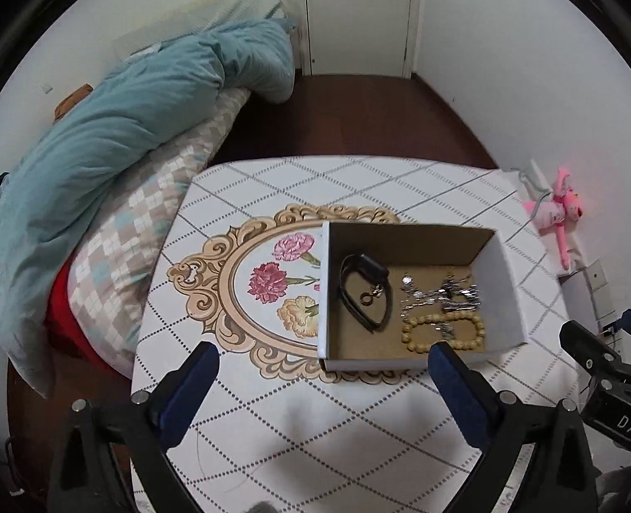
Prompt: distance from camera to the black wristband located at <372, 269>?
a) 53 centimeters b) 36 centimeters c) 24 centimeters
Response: c) 24 centimeters

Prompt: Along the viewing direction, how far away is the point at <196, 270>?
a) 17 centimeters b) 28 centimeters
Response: b) 28 centimeters

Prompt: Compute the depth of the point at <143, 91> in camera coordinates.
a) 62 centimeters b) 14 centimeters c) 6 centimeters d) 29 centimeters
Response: d) 29 centimeters

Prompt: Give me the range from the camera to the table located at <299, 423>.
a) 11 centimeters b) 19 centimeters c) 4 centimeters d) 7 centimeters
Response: b) 19 centimeters

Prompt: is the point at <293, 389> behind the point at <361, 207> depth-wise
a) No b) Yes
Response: a) No

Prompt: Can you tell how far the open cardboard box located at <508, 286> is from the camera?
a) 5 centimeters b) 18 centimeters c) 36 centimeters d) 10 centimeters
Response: b) 18 centimeters

